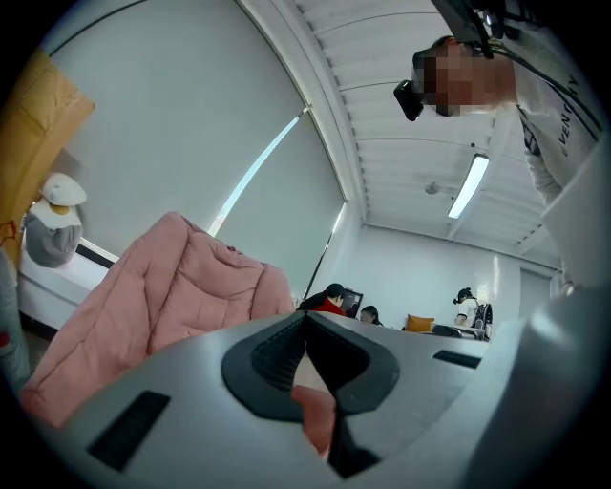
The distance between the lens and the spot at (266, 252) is 1.31 m.
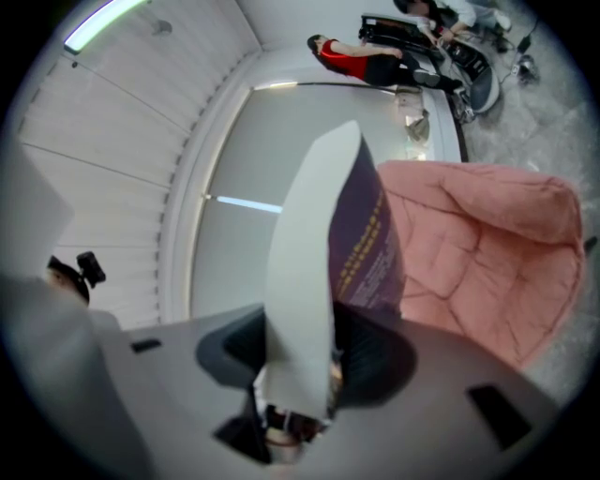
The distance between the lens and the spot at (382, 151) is 1.02 m.
